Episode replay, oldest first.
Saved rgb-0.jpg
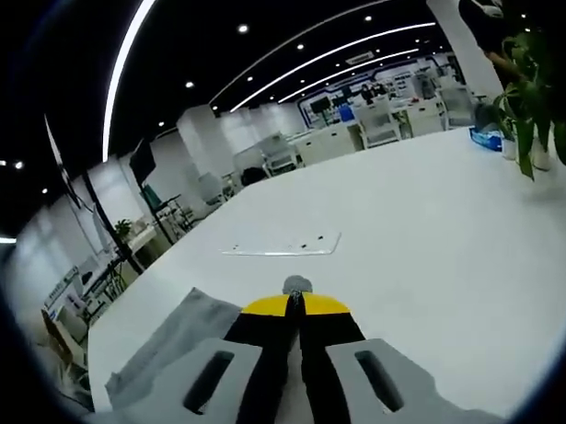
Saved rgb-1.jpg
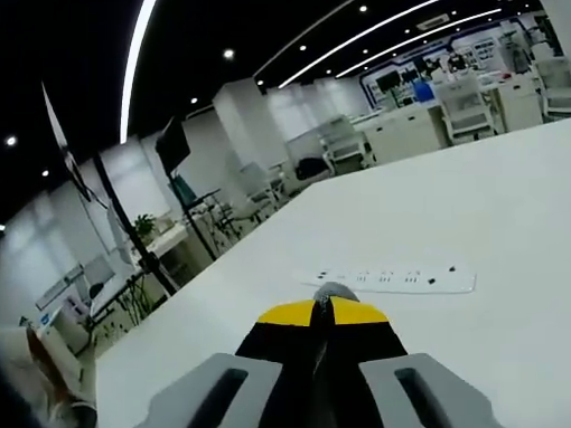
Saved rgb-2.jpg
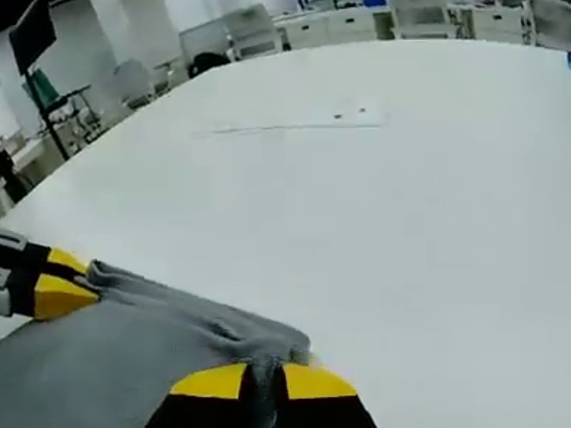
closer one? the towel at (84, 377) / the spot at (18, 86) the towel at (84, 377)
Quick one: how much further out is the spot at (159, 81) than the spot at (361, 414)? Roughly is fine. 3.3 m
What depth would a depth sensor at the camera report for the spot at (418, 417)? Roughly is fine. 0.1 m
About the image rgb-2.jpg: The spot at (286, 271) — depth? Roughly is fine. 0.2 m
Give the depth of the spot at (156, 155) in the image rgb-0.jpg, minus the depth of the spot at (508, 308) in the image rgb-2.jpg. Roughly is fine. 4.0 m
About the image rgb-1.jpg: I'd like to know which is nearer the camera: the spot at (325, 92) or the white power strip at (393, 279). the white power strip at (393, 279)
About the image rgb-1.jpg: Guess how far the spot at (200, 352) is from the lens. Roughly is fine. 0.4 m
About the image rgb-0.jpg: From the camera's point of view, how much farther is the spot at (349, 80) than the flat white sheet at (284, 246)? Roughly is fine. 4.6 m
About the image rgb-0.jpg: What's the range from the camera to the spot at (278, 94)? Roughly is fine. 5.7 m
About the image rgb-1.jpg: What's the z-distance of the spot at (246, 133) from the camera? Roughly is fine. 4.1 m
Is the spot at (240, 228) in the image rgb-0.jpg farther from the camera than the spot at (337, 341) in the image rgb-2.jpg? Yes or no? yes
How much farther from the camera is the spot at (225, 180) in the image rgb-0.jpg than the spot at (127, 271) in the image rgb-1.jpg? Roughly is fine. 3.1 m
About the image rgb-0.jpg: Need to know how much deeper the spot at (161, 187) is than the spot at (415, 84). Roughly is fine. 2.2 m
